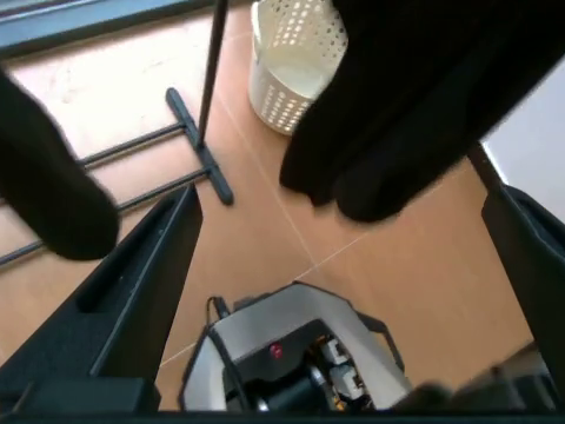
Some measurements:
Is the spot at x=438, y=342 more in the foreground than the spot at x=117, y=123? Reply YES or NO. NO
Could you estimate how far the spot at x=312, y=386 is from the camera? 38.1 inches or so.
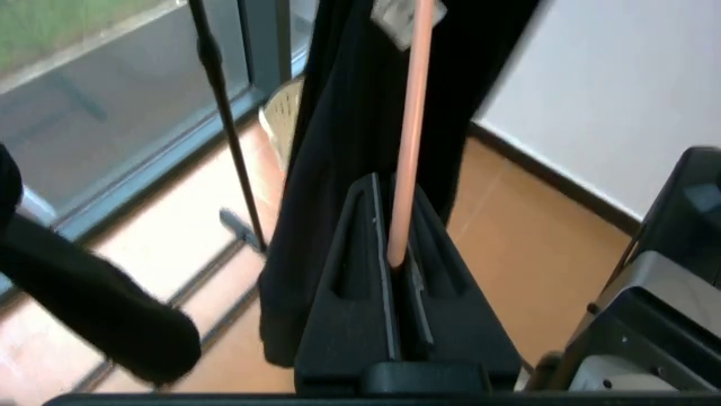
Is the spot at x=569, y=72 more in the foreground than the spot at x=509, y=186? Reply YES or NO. YES
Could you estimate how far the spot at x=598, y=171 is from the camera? 53.2 inches or so.
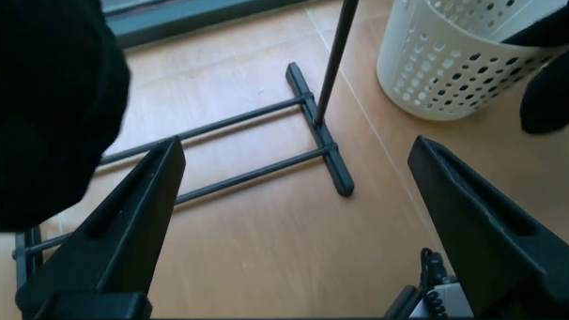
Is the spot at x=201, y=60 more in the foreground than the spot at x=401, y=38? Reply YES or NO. NO
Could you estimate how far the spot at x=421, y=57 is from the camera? 26.7 inches or so.
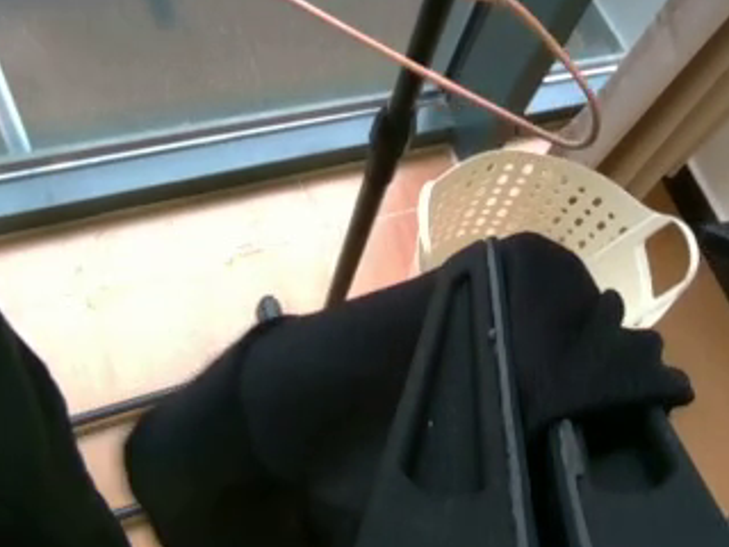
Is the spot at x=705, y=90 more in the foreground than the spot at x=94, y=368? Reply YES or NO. YES
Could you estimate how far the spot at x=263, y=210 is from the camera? 48.4 inches or so.
